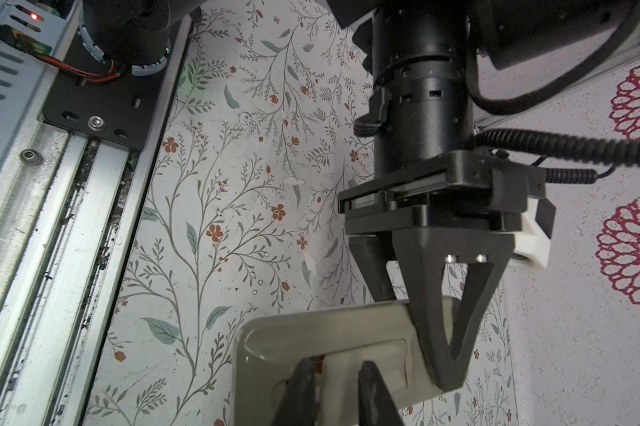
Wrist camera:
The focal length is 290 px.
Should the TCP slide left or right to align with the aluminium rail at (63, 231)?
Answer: Easy: left.
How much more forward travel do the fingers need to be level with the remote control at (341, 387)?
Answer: 1.5 cm more.
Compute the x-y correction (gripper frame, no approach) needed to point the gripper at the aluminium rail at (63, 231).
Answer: The alignment correction needed for the aluminium rail at (63, 231) in the tool frame is 21.5 cm to the left and 2.7 cm down.
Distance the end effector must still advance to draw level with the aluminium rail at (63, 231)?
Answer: It's 13.8 cm.
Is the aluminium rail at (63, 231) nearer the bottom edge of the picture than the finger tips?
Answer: No.
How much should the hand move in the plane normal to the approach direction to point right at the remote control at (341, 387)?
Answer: You'd move 0.2 cm to the right and 2.7 cm down.
